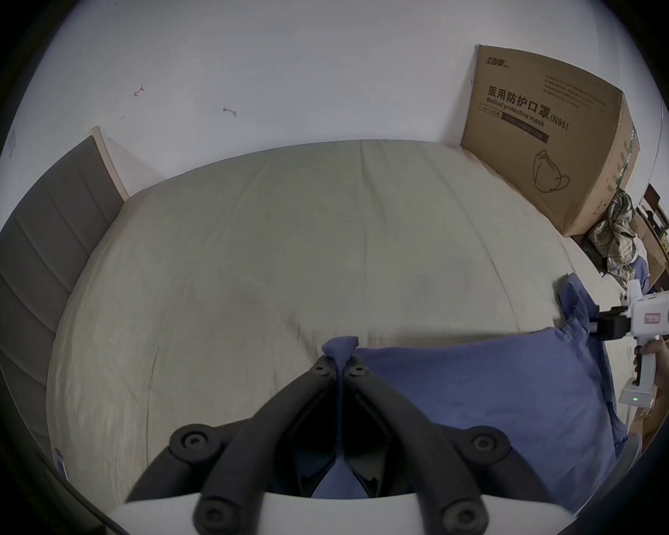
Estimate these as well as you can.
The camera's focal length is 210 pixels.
Input: In this image, which is closer: the surface at (249, 159) or the surface at (337, 244)? Answer in a sentence.
Output: Comparing the surface at (249, 159) and the surface at (337, 244), the smaller distance from the camera belongs to the surface at (337, 244).
Input: Which is farther away in this picture, the surface at (224, 419) or the surface at (515, 319)? Answer in a sentence.
Output: Between the surface at (224, 419) and the surface at (515, 319), the one lying at greater depth is the surface at (515, 319).
Input: The surface at (259, 360) is how far from the camera, in mm? Answer in a sentence.
Output: The camera is separated from the surface at (259, 360) by 209 mm.
